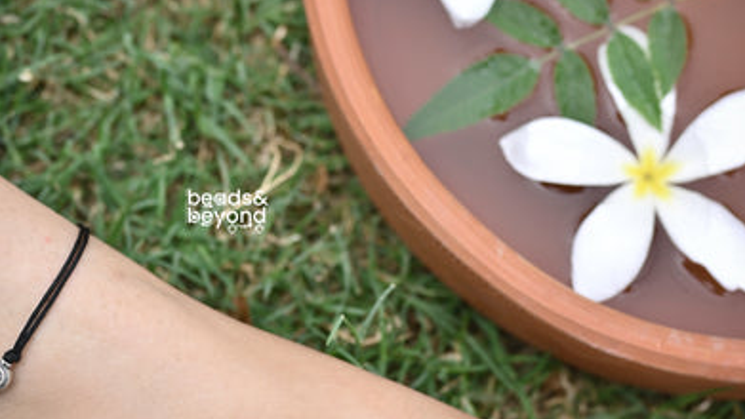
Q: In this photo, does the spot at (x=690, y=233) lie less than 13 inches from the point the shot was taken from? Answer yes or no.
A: no
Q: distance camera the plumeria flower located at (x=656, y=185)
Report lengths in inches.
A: 16.6 inches
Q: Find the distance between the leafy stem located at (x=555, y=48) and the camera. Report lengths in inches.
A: 16.8 inches
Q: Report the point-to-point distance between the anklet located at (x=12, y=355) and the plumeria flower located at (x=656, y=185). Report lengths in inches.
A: 7.1 inches
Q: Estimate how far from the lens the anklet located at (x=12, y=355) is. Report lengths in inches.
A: 15.7 inches
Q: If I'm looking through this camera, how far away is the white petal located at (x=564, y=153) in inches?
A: 16.5 inches
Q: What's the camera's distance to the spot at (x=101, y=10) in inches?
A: 18.8 inches
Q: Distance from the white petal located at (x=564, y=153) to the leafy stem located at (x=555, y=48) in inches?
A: 1.2 inches
